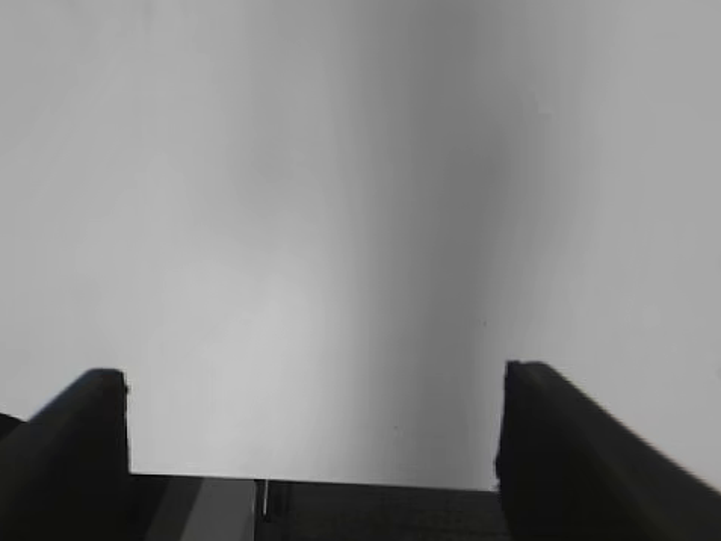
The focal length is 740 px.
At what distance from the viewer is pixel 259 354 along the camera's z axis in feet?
1.001

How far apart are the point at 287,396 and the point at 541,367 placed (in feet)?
0.667

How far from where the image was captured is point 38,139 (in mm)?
288

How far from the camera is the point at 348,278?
0.301m

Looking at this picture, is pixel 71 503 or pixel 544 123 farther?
pixel 544 123

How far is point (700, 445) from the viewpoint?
1.041ft

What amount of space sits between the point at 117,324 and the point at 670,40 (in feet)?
0.800

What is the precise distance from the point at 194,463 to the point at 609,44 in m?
0.236

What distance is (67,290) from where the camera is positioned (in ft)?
0.978

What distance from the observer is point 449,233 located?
30.0cm

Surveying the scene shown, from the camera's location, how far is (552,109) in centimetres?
29.3

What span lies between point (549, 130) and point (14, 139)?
21.0cm

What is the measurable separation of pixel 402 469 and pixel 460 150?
5.30 inches

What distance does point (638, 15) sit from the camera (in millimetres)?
288

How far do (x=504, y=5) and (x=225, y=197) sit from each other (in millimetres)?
130

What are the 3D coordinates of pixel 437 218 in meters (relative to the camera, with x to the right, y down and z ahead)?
(0.031, -0.021, 0.298)

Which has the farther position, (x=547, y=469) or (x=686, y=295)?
(x=686, y=295)

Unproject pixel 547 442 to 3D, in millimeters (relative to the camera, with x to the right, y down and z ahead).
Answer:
(25, 23, 102)

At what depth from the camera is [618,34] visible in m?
0.289

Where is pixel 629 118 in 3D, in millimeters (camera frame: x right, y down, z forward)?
(104, -59, 294)

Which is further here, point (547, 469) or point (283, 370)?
point (283, 370)
